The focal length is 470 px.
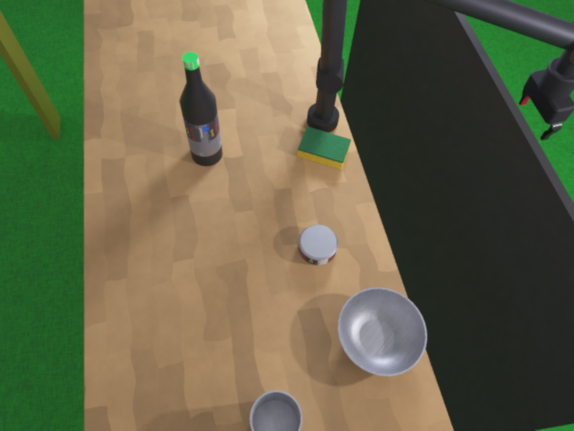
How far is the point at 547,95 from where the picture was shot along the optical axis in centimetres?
102.3

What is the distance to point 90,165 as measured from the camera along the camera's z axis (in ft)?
3.668

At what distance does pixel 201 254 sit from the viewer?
40.08 inches

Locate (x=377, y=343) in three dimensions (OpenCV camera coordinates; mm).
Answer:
(181, 254, 937)

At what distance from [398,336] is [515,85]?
7.025 feet

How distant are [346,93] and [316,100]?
98.5cm

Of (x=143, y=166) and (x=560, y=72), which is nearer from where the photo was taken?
(x=560, y=72)

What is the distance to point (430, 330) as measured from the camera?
157.1cm

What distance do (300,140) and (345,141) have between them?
0.377 ft

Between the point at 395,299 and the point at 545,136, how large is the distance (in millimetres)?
539

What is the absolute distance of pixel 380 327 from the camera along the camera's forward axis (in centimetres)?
95.2

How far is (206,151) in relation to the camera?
1.082m

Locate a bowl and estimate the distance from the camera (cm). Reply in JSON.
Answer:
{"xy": [382, 331], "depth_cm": 94.8}

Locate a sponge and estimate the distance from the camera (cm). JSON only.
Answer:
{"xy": [323, 147], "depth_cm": 113.4}

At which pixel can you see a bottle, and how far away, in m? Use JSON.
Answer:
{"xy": [200, 115], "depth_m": 0.973}

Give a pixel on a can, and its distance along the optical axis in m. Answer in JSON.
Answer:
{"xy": [318, 244], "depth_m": 1.003}

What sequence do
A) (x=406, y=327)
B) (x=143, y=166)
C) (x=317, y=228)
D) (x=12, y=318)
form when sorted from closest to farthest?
(x=406, y=327) < (x=317, y=228) < (x=143, y=166) < (x=12, y=318)

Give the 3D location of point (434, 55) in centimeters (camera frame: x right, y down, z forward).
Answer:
(39.4, -42.7, 125.7)

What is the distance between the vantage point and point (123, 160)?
1129mm

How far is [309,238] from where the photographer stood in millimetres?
1009

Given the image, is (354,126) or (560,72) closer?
(560,72)
